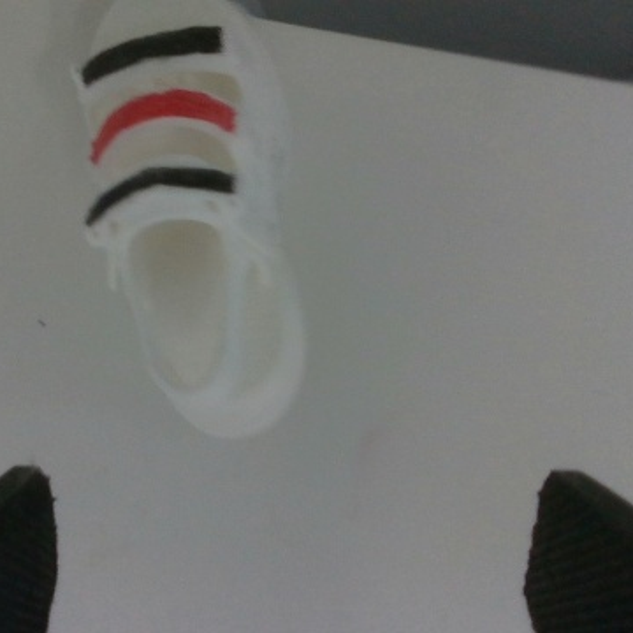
Teleop check: in the wrist view, should I jog up or down to line up with the shoe at [190, 210], and how far?
Answer:
2.6 cm up
The gripper must shift which way to line up with the shoe at [190, 210], left or right?
Answer:
left
How much more forward travel do the fingers need to be level with the shoe at [190, 210]?
Answer:
9.6 cm
